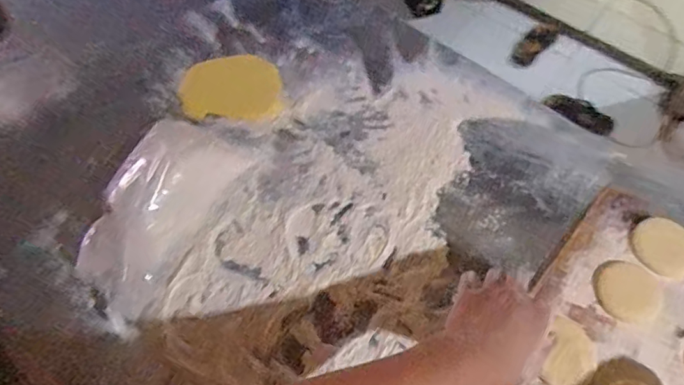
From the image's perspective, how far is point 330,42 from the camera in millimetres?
715

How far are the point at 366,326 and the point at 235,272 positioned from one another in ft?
0.509

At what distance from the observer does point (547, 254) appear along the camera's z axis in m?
0.567

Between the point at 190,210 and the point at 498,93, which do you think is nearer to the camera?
the point at 190,210

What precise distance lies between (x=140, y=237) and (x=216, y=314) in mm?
114

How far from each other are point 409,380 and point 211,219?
30.7 cm

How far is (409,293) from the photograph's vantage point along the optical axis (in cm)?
54.8

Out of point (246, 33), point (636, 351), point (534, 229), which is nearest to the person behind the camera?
point (636, 351)

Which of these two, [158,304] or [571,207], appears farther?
[571,207]

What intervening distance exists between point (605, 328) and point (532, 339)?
16.0 cm

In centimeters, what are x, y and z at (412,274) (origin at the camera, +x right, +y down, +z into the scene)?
(7.9, 9.0, 55.8)

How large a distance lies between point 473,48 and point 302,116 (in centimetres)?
140.1

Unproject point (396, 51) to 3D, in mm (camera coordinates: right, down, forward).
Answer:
(77, -200, 709)

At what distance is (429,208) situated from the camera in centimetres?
59.9

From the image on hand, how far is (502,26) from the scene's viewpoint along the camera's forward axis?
200.5 centimetres

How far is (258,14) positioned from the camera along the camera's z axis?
75.0 centimetres

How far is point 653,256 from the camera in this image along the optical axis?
550 mm

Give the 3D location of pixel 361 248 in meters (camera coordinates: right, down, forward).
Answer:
(0.022, 0.063, 0.573)

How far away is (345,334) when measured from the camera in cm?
52.7

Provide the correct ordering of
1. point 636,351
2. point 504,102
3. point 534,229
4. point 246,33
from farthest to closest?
1. point 246,33
2. point 504,102
3. point 534,229
4. point 636,351

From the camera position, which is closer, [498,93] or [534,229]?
[534,229]

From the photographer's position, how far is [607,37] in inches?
78.60

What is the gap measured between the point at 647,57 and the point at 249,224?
6.591 ft
